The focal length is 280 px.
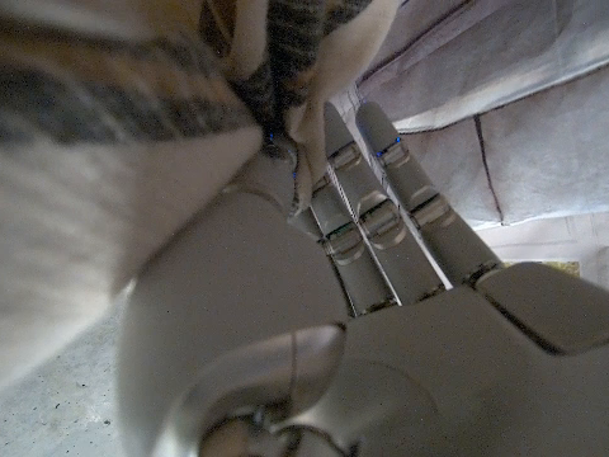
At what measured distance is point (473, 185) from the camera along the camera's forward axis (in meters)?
0.363

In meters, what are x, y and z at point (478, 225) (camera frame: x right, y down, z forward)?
(0.253, -0.004, 0.385)

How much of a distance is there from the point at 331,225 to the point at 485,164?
0.323 metres

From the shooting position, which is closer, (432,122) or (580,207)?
(580,207)

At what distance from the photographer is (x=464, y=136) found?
35.9 centimetres

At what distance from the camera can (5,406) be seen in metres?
0.542

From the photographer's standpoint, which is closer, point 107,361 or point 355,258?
point 355,258

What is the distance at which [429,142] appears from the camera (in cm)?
41.5

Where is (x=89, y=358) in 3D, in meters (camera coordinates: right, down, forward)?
(-0.417, 0.236, 0.596)

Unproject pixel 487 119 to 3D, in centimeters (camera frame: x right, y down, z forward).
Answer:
(22.6, -12.2, 32.8)

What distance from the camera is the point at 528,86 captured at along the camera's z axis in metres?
0.284

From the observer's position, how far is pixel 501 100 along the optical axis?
1.013ft

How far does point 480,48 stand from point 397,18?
0.450ft

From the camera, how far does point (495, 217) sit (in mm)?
364

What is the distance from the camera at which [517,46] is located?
0.286 m

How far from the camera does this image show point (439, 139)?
39.7 cm

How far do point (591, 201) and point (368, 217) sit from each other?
35.2cm

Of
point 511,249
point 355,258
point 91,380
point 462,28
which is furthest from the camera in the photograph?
point 91,380

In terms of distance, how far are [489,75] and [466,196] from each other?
13.8 cm

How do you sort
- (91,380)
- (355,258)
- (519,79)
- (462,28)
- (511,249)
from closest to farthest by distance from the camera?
1. (355,258)
2. (519,79)
3. (462,28)
4. (511,249)
5. (91,380)

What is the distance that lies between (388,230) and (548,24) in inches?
12.50

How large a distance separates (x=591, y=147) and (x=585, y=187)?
4.4 centimetres

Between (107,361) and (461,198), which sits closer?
(461,198)
